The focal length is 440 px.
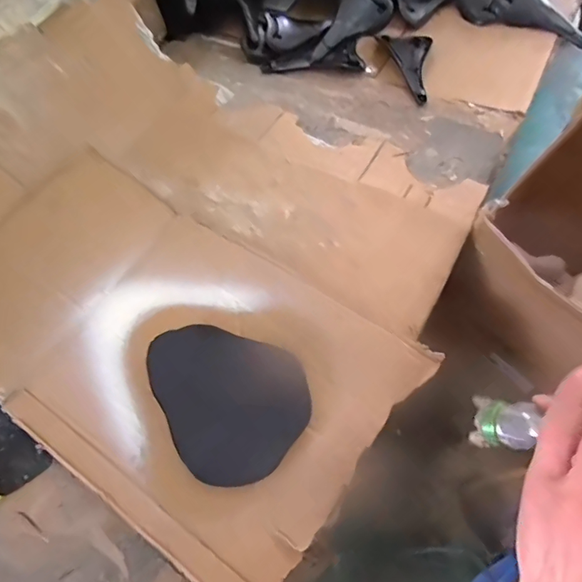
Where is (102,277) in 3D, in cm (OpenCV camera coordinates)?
(-34.9, -2.5, 81.6)

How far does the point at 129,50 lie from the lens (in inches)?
38.72

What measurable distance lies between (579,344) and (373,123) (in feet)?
2.045

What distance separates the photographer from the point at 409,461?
132.7 cm

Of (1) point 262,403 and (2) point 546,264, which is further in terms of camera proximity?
(2) point 546,264

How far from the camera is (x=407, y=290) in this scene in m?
0.792

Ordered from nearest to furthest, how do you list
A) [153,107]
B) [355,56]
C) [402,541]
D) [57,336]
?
[57,336] → [153,107] → [355,56] → [402,541]

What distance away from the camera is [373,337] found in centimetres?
73.7

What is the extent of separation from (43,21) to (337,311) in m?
0.791

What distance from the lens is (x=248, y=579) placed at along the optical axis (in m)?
0.614

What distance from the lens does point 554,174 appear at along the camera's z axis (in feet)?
3.895

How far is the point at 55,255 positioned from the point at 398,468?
1.105m

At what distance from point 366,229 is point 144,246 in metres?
0.429

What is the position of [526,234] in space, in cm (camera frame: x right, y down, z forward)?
(74.8, -17.8, 139.6)

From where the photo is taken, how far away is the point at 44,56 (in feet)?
2.798

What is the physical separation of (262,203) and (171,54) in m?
0.648

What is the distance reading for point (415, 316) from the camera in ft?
2.562

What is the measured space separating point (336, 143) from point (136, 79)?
1.568ft

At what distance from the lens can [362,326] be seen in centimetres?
74.6

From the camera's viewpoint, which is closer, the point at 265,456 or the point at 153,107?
the point at 265,456

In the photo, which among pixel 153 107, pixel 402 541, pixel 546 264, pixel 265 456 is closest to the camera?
pixel 265 456

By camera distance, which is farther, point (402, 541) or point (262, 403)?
point (402, 541)

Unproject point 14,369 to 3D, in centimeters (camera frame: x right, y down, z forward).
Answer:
(-46.4, 13.2, 73.6)
